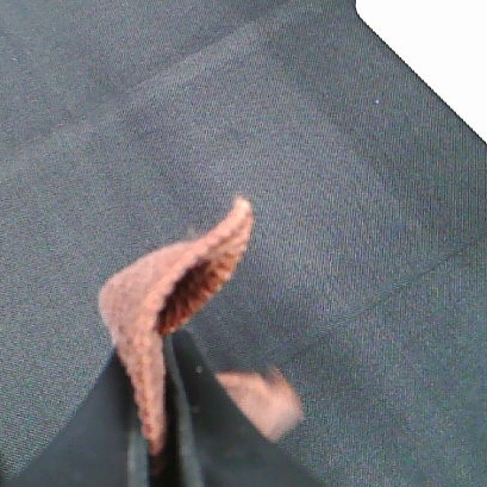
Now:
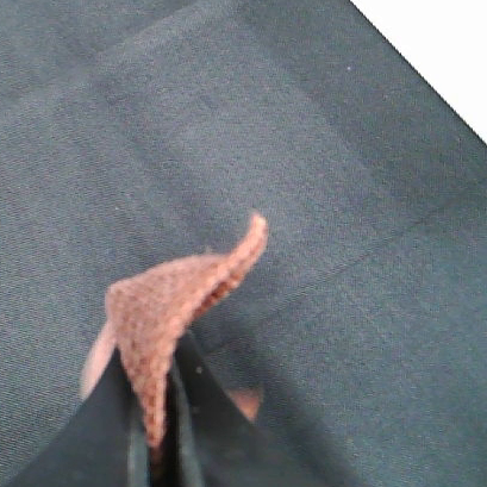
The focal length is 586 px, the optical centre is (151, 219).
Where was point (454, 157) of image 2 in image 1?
out of view
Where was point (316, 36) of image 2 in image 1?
[343, 70]
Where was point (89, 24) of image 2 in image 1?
[120, 61]
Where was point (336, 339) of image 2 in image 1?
[370, 375]
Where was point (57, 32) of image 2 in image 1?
[89, 69]
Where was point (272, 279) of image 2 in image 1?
[303, 312]
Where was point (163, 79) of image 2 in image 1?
[192, 113]
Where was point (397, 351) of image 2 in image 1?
[433, 388]
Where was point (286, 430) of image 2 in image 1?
[320, 468]
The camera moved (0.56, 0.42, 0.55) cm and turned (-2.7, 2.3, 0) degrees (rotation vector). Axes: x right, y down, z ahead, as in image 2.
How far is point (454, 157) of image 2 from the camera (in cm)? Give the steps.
Match in image 1: out of view, so can't triangulate
Depth ≈ 51.0 cm
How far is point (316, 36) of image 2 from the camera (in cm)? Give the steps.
Match in image 1: (343, 70)
Lens distortion: small
With the camera's turn undone = (343, 70) rotated by (2.7, -2.3, 0) degrees = (320, 42)
Disparity in y = 42 − 36 = 6 px, too small to triangulate
Depth ≈ 56.1 cm
